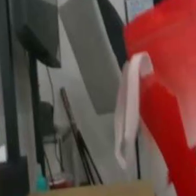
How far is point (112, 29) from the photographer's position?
6.327 ft

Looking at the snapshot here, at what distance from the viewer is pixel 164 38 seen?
372 mm

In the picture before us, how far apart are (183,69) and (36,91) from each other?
1.28 meters

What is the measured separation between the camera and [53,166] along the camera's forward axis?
2001mm

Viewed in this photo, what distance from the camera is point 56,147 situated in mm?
2059

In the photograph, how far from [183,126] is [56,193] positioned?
609 millimetres

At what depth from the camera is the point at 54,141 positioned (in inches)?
81.18

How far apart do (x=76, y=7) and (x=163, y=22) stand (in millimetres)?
1625

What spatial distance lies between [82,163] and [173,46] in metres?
3.05

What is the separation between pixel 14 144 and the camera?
39.88 inches

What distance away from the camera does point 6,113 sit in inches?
40.50

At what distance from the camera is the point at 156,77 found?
1.271 ft

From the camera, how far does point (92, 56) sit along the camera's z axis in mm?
2005

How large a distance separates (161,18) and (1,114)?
884 millimetres

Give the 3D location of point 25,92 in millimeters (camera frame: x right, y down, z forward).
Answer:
(-396, -20, 1499)

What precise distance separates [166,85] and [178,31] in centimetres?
5.1

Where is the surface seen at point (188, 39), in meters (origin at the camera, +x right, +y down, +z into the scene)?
(0.106, -0.051, 0.354)

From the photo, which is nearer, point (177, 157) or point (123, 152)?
point (177, 157)

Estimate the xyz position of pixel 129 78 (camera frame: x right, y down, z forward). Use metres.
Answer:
(0.043, -0.019, 0.406)
